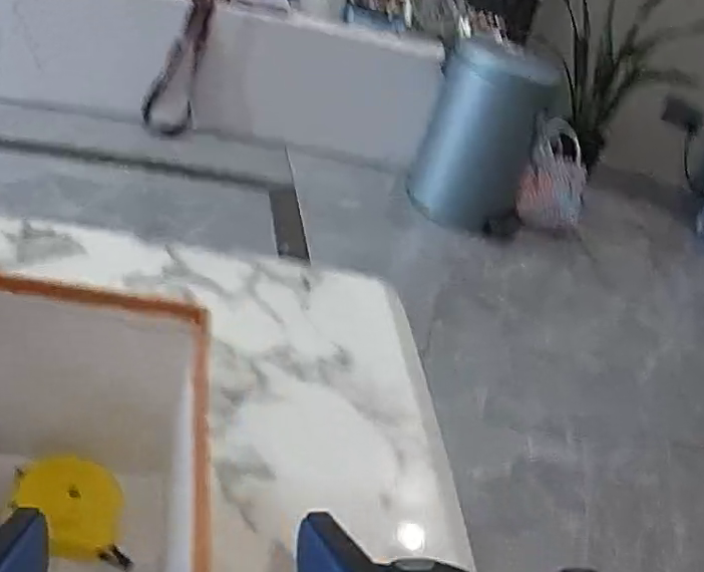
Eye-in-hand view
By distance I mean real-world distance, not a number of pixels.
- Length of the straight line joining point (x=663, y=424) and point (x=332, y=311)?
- 3.3 feet
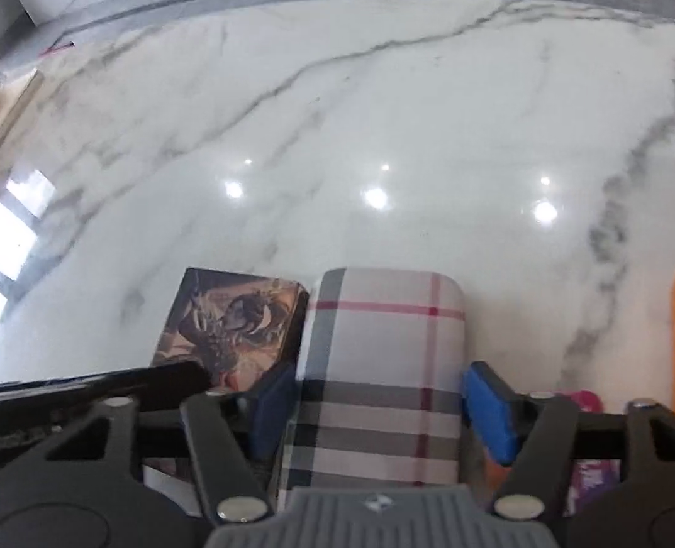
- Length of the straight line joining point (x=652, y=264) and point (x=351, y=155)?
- 0.5 feet
